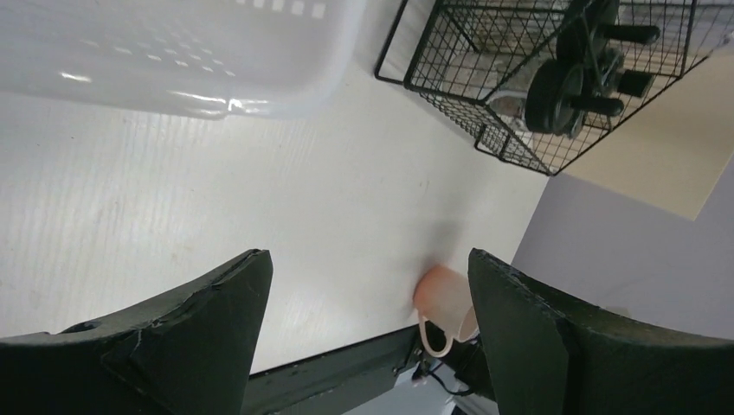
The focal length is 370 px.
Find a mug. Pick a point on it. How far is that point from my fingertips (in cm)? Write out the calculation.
Where the fingertips would meet: pixel (369, 259), depth ≈ 14.9 cm
Mug: pixel (441, 296), depth ≈ 55.2 cm
Ahead = object depth - fingertip depth = 55.2 - 14.9 = 40.3 cm
Right of the fingertips ≈ 10.3 cm
Down from the fingertips ≈ 10.5 cm
Distance = sqrt(ahead^2 + right^2 + down^2) = sqrt(40.3^2 + 10.3^2 + 10.5^2) = 42.9 cm
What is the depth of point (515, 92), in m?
0.326
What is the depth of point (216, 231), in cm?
29.3
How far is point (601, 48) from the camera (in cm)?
31.3
